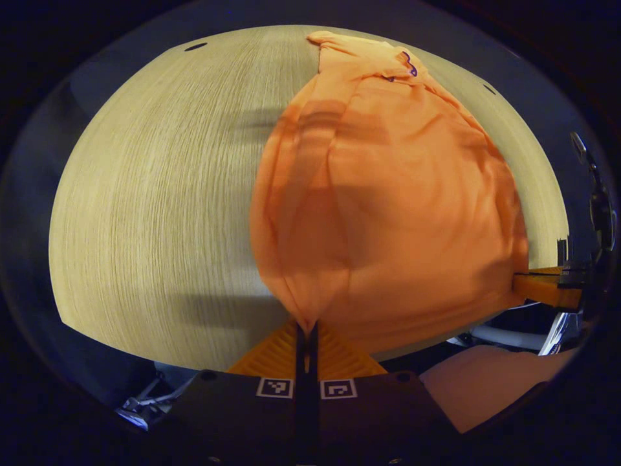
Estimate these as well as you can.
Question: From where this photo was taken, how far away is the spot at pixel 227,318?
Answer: roughly 13.6 cm

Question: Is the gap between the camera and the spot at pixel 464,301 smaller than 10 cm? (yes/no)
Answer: no

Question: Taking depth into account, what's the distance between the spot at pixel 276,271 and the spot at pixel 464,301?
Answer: roughly 19.0 cm

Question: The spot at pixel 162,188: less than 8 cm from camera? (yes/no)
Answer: no

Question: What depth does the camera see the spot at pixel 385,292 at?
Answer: roughly 14.6 cm

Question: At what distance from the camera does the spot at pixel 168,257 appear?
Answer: roughly 13.8 cm

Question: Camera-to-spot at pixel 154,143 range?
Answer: roughly 15.3 cm

